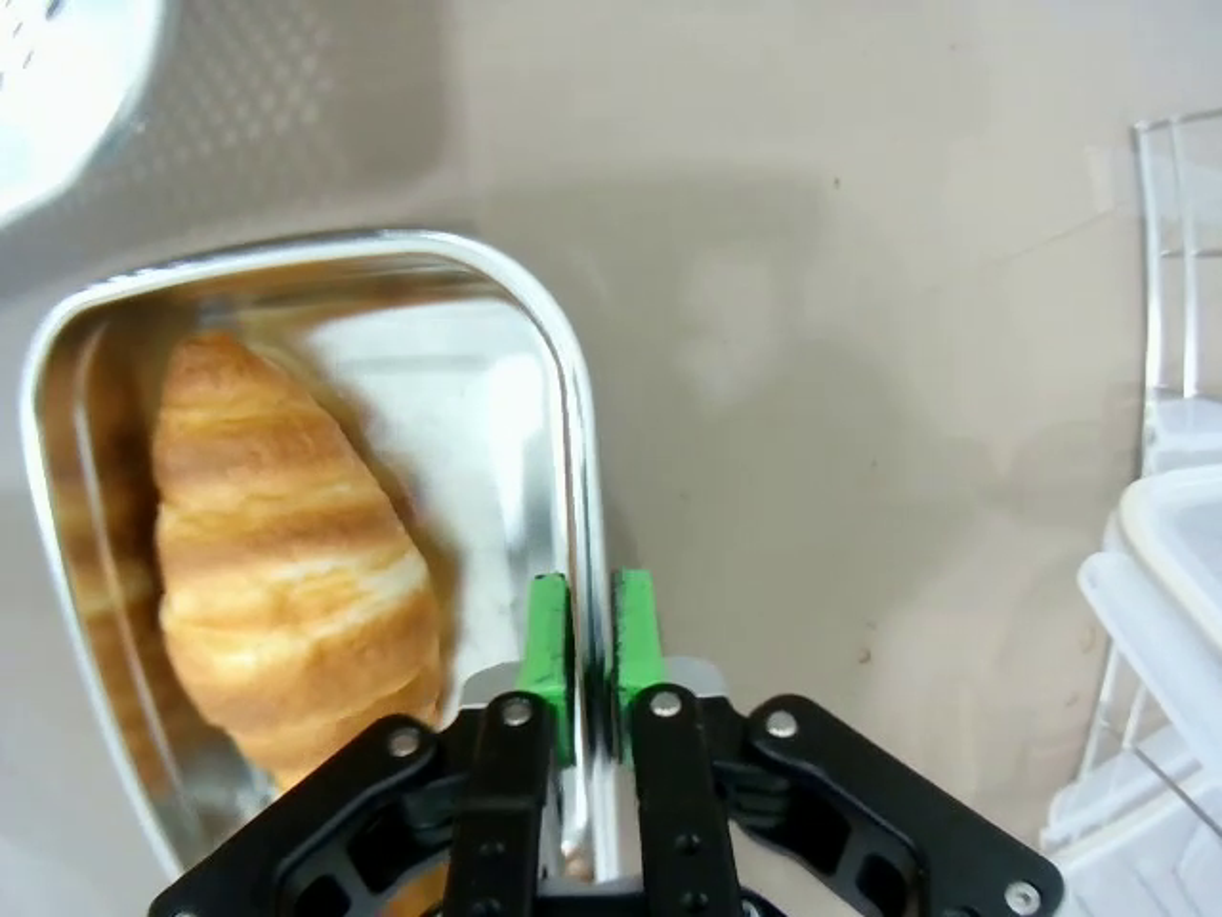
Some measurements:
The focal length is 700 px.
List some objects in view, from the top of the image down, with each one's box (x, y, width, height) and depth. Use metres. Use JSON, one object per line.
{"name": "white wire rack", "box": [1041, 109, 181, 808], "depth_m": 0.153}
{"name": "golden brown croissant", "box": [153, 332, 290, 455], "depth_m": 0.134}
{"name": "white plastic container", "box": [1043, 466, 179, 451], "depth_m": 0.152}

